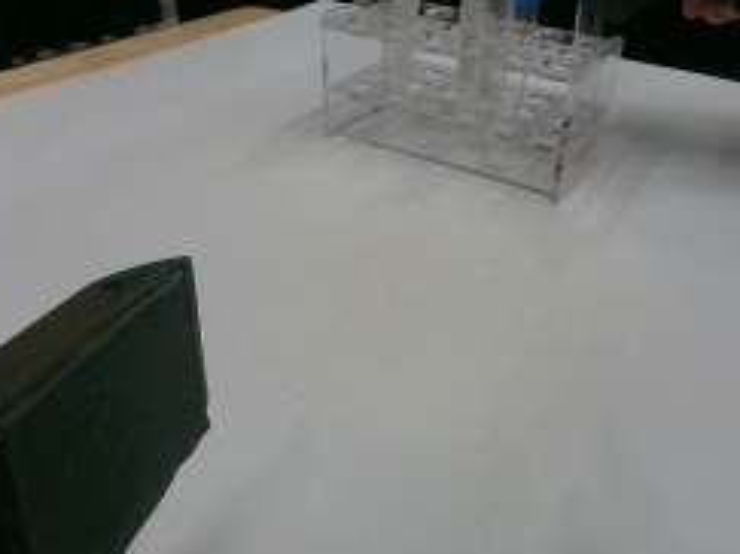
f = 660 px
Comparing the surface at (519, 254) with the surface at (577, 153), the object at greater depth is the surface at (577, 153).
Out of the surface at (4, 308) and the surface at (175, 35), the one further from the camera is the surface at (175, 35).
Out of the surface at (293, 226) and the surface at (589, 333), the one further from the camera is the surface at (293, 226).
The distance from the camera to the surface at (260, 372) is 25 cm.
